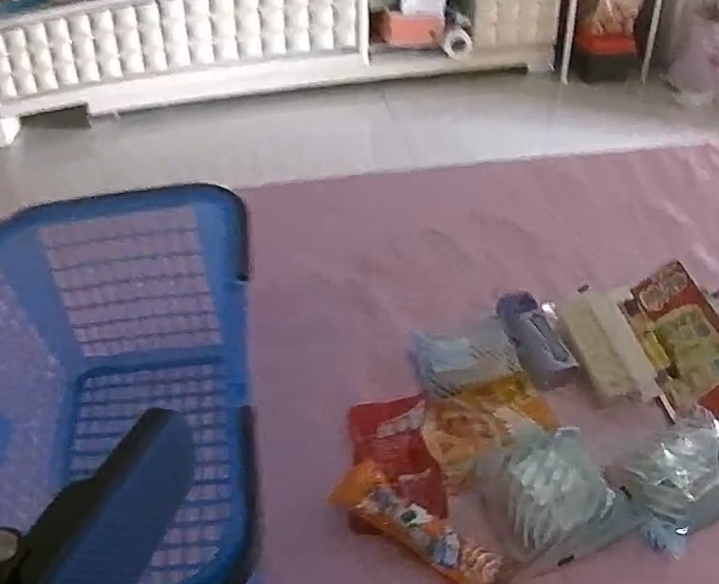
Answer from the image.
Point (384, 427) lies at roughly 37.8 centimetres from the camera.
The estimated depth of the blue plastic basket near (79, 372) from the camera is 42.6 centimetres.
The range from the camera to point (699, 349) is 40.0 centimetres.
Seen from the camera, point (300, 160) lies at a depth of 146.1 centimetres.
